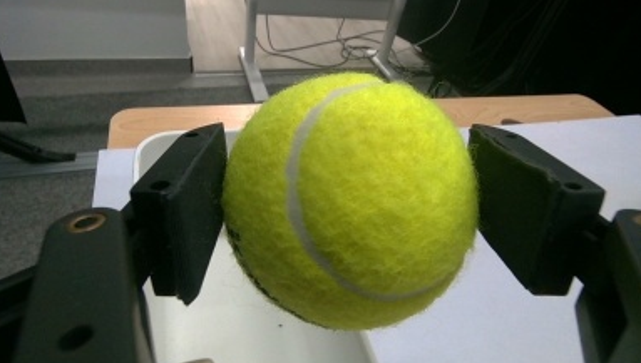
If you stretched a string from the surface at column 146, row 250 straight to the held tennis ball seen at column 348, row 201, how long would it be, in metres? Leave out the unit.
0.045

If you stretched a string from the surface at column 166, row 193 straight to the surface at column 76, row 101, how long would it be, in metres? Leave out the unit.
1.749

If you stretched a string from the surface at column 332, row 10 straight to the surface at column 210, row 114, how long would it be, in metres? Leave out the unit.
1.585

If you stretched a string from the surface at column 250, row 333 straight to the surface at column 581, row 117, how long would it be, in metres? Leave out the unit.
0.660

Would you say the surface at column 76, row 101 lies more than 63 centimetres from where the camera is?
Yes

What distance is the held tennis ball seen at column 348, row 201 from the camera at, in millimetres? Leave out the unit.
78

